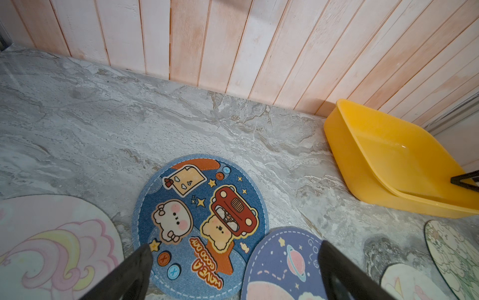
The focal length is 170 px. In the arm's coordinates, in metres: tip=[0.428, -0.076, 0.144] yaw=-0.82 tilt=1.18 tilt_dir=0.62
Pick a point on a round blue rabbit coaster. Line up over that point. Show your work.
Round blue rabbit coaster: at (200, 215)
Spot straight below the gripper: (201, 274)
Error right in the picture ≈ -0.009 m
Error up in the picture ≈ 0.062 m
Picture right, in the arm's axes = (cos(yaw), sin(yaw)) = (cos(-0.82), sin(-0.82)) = (0.682, -0.731)
Picture up, in the arm's axes = (-sin(yaw), cos(yaw)) = (0.731, 0.682)
Move = error right × picture right + error up × picture up = -0.009 × (0.682, -0.731) + 0.062 × (0.731, 0.682) = (0.039, 0.049) m
Goal = tip + move = (0.428, -0.076) + (0.039, 0.049) = (0.467, -0.027) m
Distance to move = √(0.039² + 0.049²) = 0.063 m
Lined up already (within 0.02 m)? 0.063 ≥ 0.02, so no
